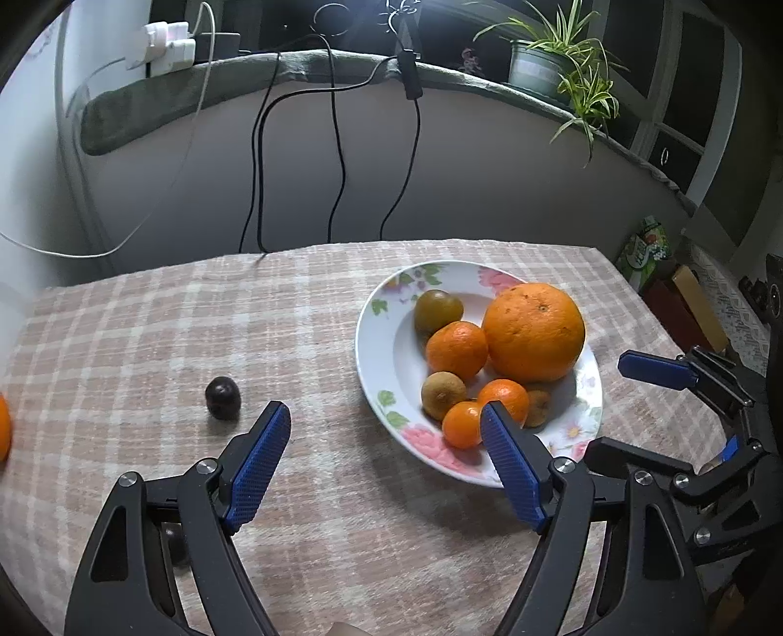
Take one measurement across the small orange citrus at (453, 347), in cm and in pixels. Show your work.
Actual size ≈ 3.8 cm
Edges: (429, 339), (486, 358)
Size in pixels = sqrt((486 - 429)^2 + (358 - 339)^2) = 60 px
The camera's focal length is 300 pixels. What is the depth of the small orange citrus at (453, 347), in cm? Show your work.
Depth = focal length * actual size / size in pixels = 300 * 3.8 / 60 = 19.0 cm
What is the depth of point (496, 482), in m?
0.125
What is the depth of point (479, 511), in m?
0.142
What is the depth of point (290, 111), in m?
0.281
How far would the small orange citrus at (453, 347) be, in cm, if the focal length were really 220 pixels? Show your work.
Depth = focal length * actual size / size in pixels = 220 * 3.8 / 60 = 13.9 cm
